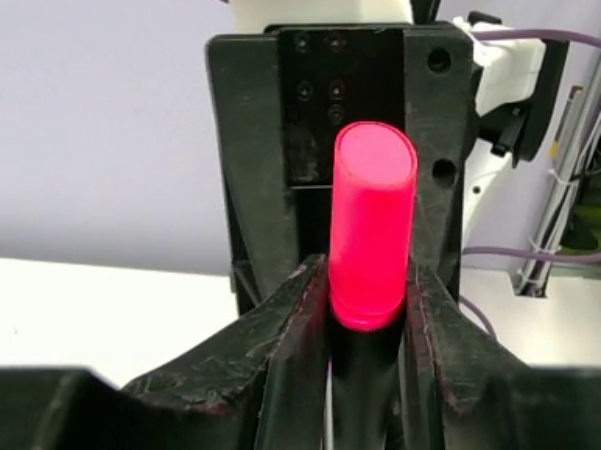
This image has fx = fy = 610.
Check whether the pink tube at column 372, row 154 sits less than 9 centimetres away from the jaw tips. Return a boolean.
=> True
